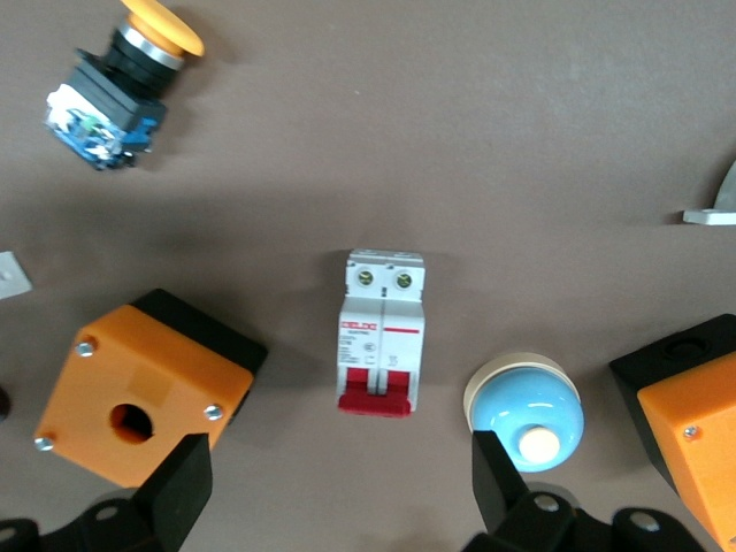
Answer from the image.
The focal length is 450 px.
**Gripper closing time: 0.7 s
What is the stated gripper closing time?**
0.7 s

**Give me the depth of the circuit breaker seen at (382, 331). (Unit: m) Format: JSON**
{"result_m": 0.186}

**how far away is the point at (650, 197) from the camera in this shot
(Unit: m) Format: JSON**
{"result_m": 0.226}

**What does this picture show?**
It shows an assortment of electrical components lying on a flat surface, with black gripper parts at the bottom edge.

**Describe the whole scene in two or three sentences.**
Several electrical parts are spread out on a plain grey-brown surface, including a two-pole breaker, a push button with a mushroom-shaped head, and a round blue item with a white button. Orange and black boxes sit on the left and right, with the right one cut off by the edge of the photo. Black gripper fingers reach in from the bottom.

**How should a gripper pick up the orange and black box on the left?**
Grip it firmly by opposite sides

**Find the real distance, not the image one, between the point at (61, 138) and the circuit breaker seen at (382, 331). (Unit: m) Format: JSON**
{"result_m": 0.177}

